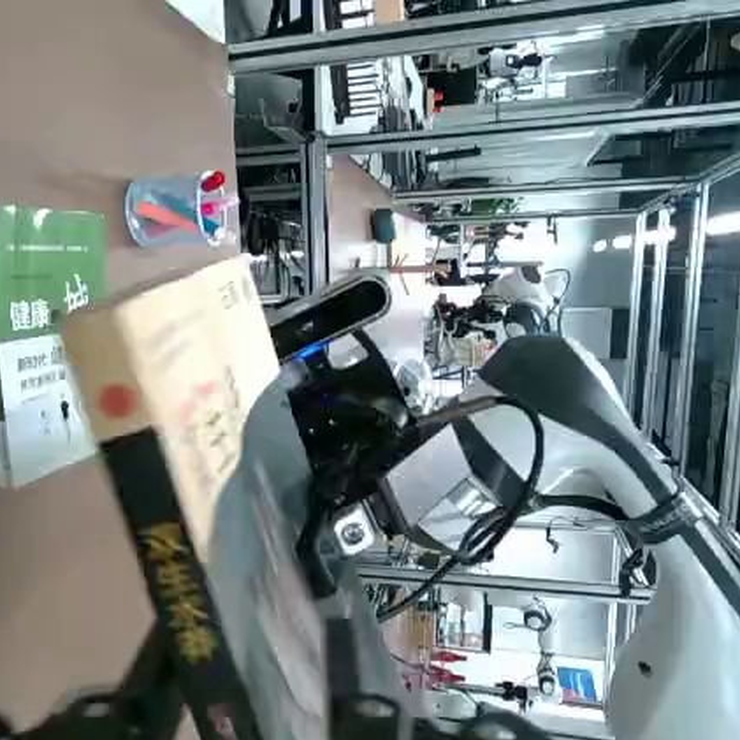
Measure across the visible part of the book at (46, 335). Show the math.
Physical size ≈ 23.6 cm
Edge pixels: (28, 206), (66, 465)
Apparent size = √((66 − 28)² + (465 − 206)²) = 262 px
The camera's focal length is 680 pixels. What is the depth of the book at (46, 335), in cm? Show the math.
Depth = focal length × physical size ÷ apparent size = 680 × 23.6 ÷ 262 = 61.3 cm
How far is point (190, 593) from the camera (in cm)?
12.8
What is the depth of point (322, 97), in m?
1.734
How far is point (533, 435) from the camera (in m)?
0.380
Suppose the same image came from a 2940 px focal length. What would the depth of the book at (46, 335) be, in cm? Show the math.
Depth = focal length × physical size ÷ apparent size = 2940 × 23.6 ÷ 262 = 264.8 cm
